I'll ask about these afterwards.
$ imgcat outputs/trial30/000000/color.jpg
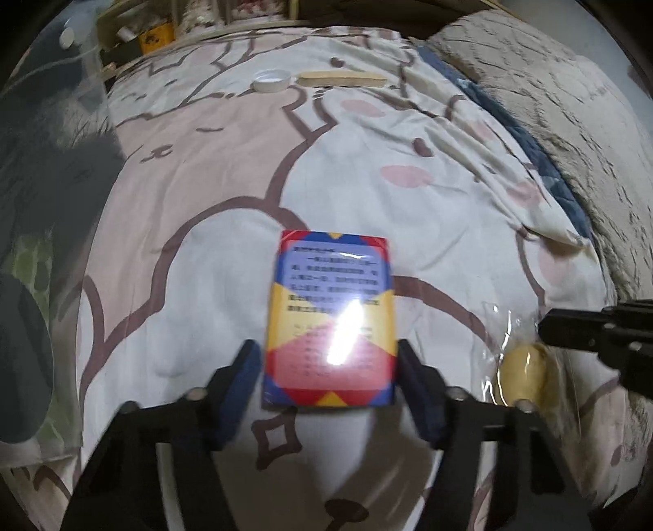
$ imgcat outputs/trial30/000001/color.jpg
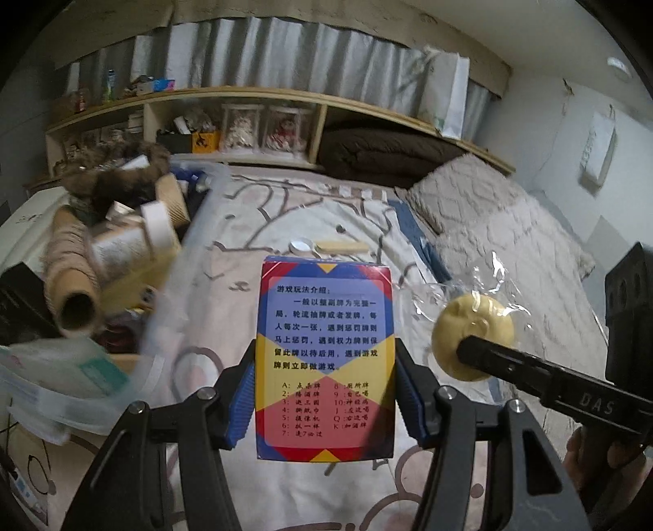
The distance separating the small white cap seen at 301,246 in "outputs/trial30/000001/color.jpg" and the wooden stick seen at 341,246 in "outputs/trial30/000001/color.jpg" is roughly 9.5 centimetres.
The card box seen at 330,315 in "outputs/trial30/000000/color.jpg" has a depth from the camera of 11.2 centimetres.
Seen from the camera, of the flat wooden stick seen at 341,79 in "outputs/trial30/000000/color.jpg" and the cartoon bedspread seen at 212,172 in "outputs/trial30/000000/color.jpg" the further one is the flat wooden stick.
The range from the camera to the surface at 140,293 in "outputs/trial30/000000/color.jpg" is 12.7 centimetres.
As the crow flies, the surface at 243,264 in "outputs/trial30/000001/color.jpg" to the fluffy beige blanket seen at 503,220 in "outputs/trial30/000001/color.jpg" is 65.1 centimetres.
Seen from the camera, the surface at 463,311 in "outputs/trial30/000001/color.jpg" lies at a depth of 14.6 centimetres.
